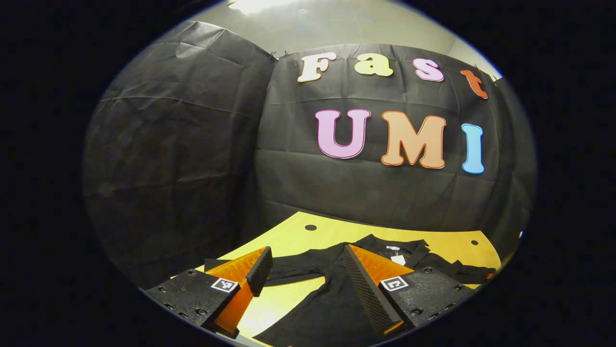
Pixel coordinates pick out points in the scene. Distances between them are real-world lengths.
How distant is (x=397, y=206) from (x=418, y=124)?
0.469m

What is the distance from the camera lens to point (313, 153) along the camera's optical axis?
82.6 cm

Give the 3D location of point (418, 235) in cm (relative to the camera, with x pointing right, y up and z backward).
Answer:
(47.7, -29.5, -48.1)

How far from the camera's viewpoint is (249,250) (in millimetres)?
403

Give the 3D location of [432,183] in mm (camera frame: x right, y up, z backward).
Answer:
(602, -46, -552)

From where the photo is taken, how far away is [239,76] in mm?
649

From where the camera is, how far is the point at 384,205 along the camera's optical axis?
2.183 ft

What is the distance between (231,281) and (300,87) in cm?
106.1

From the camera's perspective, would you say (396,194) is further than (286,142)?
No

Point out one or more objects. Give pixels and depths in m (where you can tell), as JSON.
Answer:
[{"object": "yellow wooden table", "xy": [298, 233], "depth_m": 0.532}, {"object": "black garment", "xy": [327, 299]}, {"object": "white tag", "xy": [397, 259], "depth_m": 0.344}]

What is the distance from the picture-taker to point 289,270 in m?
0.337

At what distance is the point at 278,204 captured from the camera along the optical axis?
0.911 m

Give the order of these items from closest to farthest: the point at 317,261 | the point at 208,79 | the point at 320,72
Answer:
1. the point at 317,261
2. the point at 208,79
3. the point at 320,72

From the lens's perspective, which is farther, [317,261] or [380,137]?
[380,137]

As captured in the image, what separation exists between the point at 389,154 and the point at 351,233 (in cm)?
43.3

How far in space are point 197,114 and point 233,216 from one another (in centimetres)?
62.8

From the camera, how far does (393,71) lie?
0.550m

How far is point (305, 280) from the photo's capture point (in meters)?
0.300
